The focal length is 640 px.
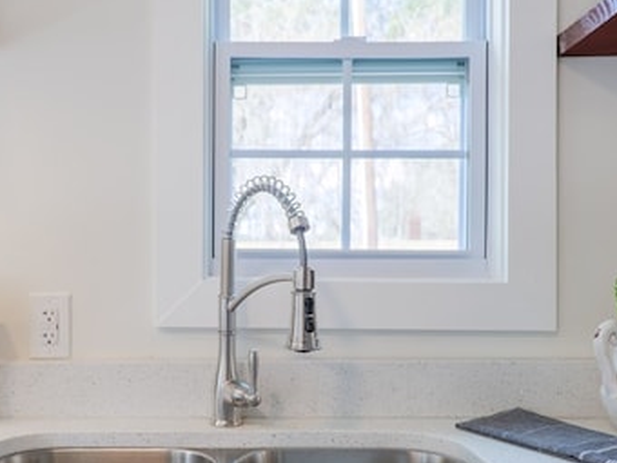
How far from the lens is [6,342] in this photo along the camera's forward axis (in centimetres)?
117

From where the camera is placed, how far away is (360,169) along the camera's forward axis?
1.37 meters

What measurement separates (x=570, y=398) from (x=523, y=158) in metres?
0.45

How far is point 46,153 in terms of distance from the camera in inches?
47.1

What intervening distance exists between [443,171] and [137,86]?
2.13 ft

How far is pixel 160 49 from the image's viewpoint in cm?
122

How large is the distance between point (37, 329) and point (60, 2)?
633 mm

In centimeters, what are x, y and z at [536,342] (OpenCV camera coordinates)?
(43, 21, 129)

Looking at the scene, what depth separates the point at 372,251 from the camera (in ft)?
4.45

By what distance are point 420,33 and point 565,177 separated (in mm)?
408

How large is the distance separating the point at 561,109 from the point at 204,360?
0.83 m

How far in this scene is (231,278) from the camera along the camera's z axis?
1131 mm

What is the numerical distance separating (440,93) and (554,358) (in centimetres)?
57

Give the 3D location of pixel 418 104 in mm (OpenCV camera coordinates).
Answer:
(220, -261, 1391)

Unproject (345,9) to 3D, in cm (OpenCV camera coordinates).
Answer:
(7, -46, 138)

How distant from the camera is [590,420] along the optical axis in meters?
1.24

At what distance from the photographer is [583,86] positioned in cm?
132

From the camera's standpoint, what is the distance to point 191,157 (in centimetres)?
121
